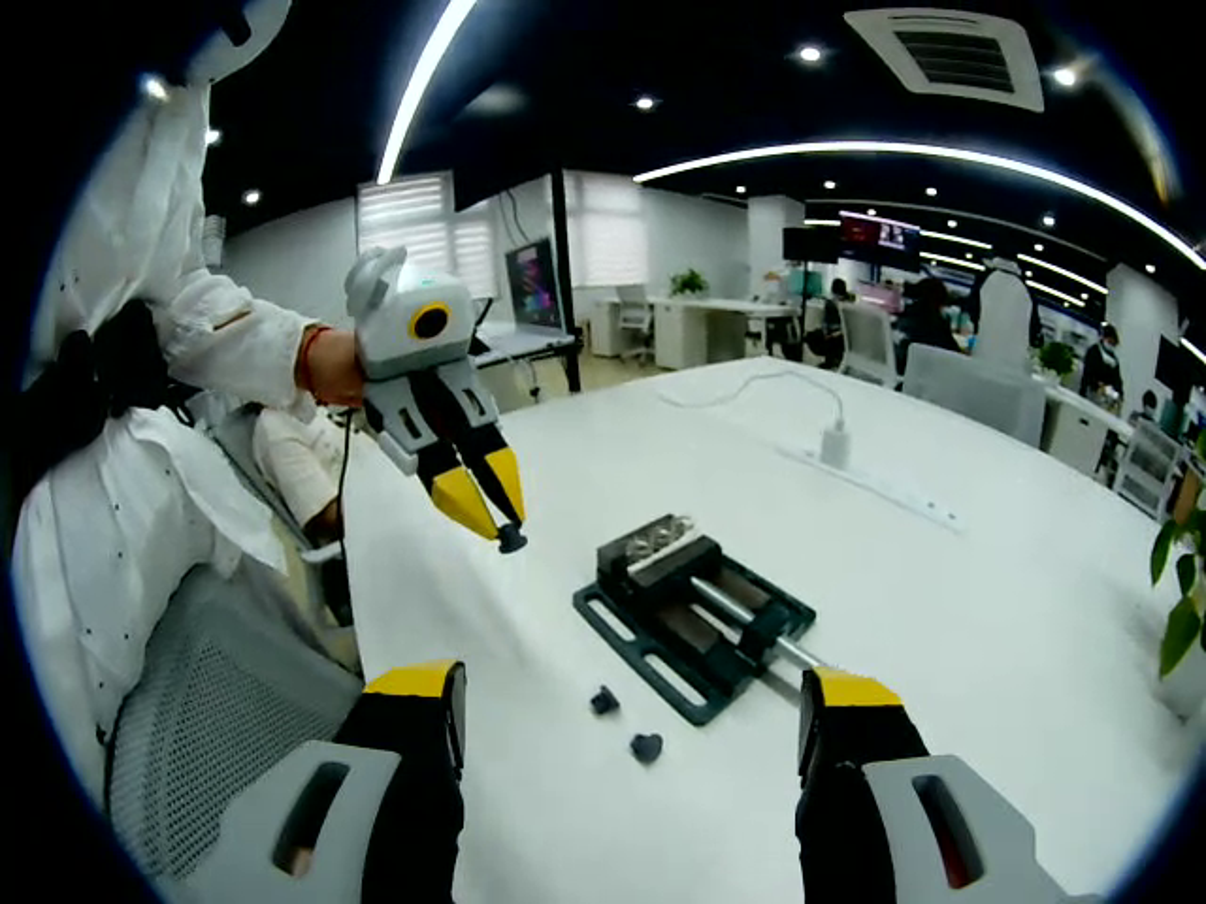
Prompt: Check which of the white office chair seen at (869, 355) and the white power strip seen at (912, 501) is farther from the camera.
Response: The white office chair

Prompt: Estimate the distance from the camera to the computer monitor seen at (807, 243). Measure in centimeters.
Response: Around 299.1 cm

